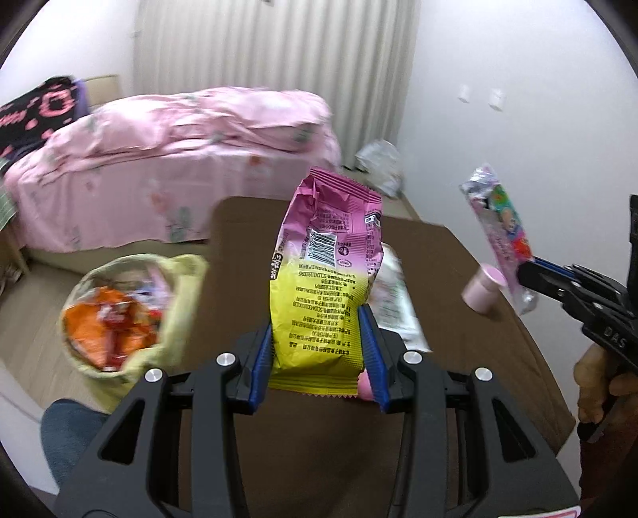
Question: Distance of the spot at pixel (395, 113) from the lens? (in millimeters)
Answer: 1943

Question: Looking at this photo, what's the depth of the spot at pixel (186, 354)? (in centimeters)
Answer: 20.2

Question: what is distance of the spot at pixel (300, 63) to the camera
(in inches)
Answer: 66.8

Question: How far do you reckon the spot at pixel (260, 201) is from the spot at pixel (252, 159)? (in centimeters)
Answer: 12.6

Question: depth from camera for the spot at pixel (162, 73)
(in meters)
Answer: 1.589

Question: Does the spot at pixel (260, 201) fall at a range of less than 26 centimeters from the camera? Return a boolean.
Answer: False

